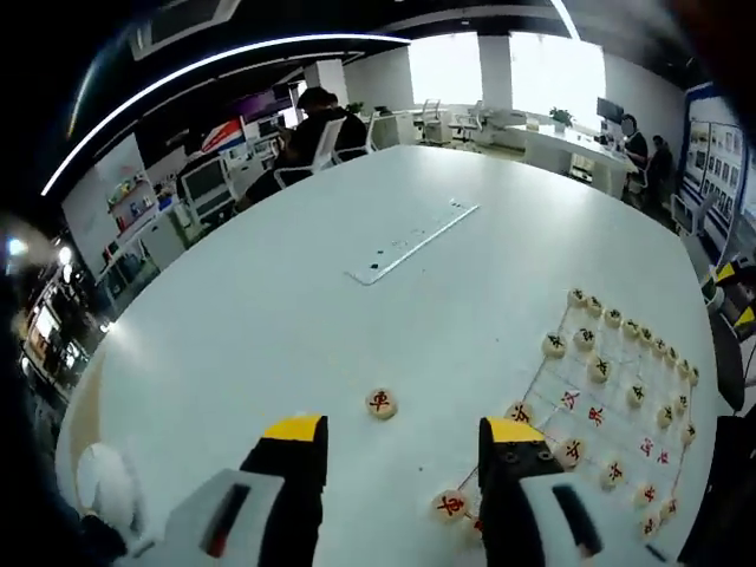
1. How wide is the red character where the fingers would close on it?
25mm
2. In three-dimensional space, how far apart are the big white oval table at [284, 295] and the thin red-lined chessboard sheet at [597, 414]?
412mm
3. how far is it the red character at [380, 404] to the long flat white power strip at [414, 240]
263mm
4. Which of these two is further from the camera: the long flat white power strip, the big white oval table?
The long flat white power strip
